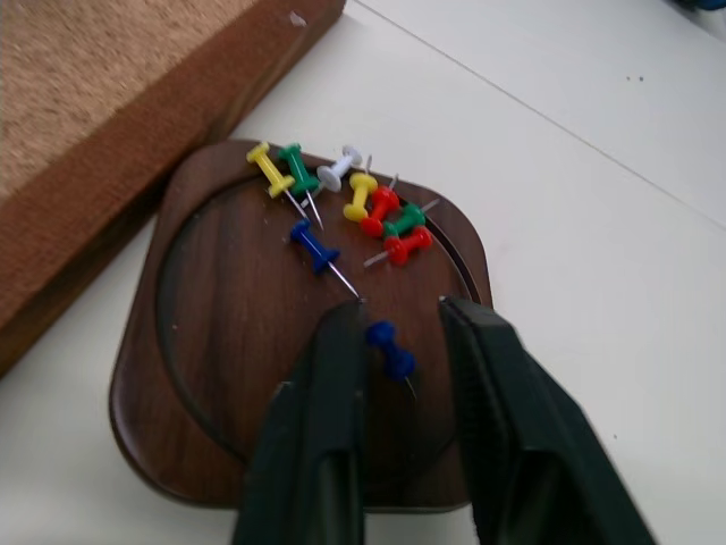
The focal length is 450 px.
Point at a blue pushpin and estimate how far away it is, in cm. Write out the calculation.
Location: (389, 348)
Opposite edges: (372, 324), (411, 382)
Size in pixels = sqrt((411 - 372)^2 + (382 - 324)^2) = 70 px
Physical size ≈ 1.8 cm
Distance from the camera = focal length * physical size / size in pixels = 450 * 1.8 / 70 = 11.6 cm
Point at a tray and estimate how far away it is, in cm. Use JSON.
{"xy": [227, 341], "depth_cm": 10.2}
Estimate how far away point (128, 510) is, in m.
0.083
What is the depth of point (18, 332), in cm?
8.4
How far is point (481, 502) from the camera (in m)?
0.071
